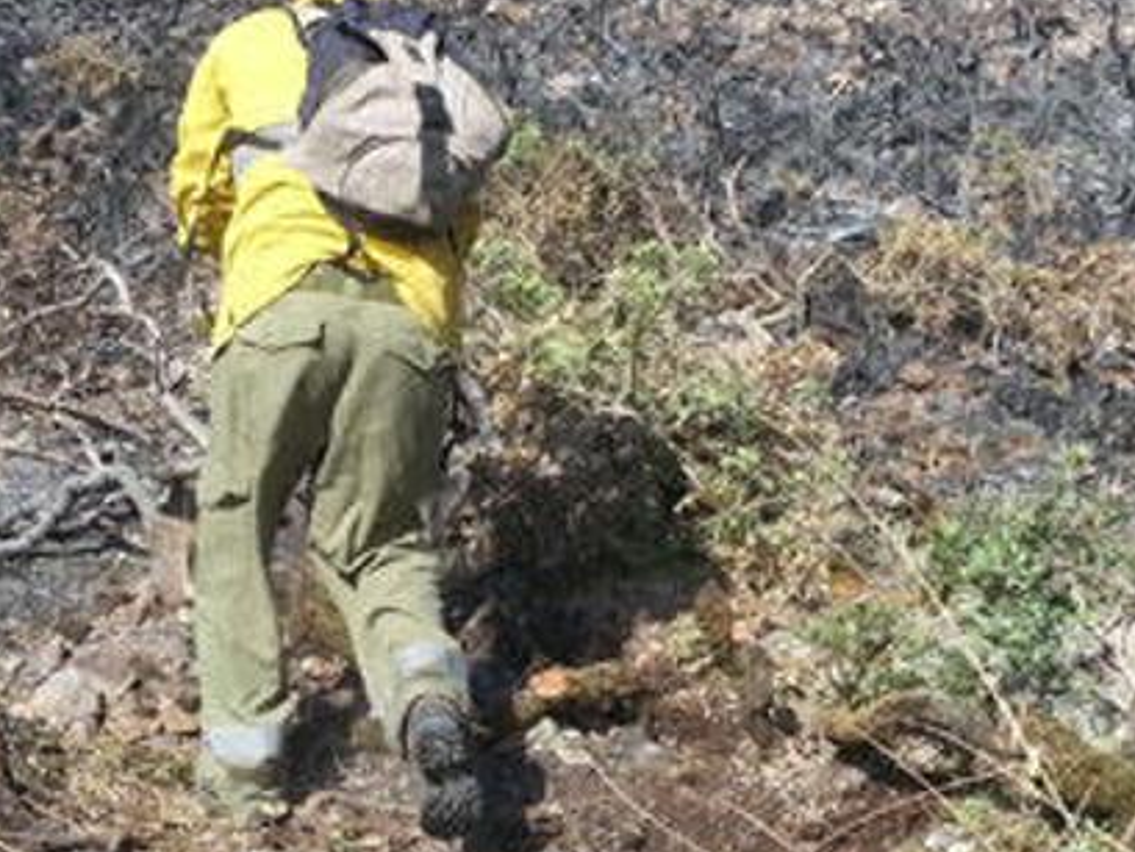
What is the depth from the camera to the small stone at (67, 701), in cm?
353.3
